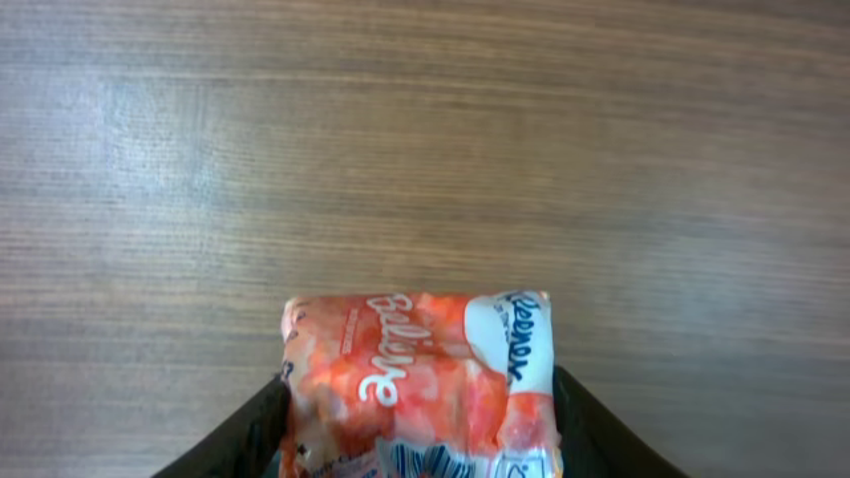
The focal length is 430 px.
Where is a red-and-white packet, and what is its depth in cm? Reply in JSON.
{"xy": [417, 369], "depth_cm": 7.9}
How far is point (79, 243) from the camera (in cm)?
17.9
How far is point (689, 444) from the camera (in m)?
0.200
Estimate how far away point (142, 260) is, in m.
0.181
